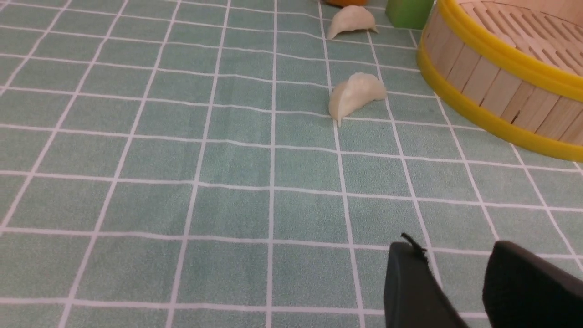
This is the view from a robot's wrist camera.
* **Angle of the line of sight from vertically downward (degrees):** 44 deg
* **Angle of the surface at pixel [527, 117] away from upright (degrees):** 2 deg
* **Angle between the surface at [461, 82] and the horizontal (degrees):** 89 deg
